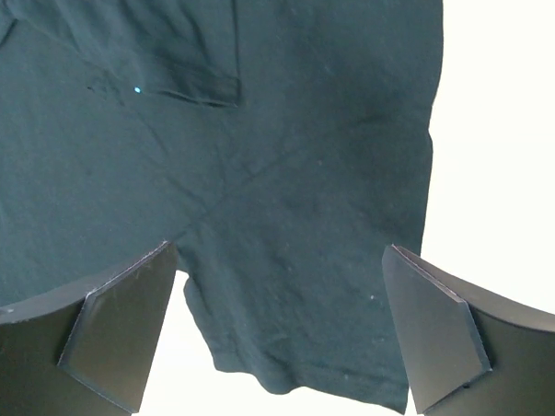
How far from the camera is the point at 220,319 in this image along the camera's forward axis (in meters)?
0.31

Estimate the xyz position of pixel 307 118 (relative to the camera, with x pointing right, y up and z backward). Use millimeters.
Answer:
(20, 59, -235)

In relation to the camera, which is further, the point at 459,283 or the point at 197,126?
the point at 197,126

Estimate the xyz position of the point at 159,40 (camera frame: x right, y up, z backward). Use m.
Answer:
(-0.081, 0.115, -0.247)

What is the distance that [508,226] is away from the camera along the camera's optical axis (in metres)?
0.21

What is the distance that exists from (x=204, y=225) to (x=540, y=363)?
0.26m

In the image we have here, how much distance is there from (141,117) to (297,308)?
7.67 inches

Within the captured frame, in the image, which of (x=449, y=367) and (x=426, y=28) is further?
(x=426, y=28)

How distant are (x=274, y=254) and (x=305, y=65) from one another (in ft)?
0.44

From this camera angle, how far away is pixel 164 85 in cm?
23.1

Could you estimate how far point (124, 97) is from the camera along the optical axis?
11.33 inches

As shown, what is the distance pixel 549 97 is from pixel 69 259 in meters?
0.41

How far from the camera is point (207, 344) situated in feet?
1.07

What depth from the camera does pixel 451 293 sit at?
9.0cm

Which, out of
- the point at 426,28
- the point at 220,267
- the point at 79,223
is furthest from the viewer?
the point at 79,223

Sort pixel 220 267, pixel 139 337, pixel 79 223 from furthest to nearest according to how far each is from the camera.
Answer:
pixel 79 223, pixel 220 267, pixel 139 337

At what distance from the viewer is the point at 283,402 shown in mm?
311

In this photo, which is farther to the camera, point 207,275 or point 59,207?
point 59,207

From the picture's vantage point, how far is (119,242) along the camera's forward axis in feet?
1.10

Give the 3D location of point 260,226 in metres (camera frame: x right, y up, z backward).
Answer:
(-0.013, -0.014, -0.272)

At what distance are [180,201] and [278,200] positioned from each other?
0.283 feet

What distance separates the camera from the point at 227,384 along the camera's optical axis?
33.1cm

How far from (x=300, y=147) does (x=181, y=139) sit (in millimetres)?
97
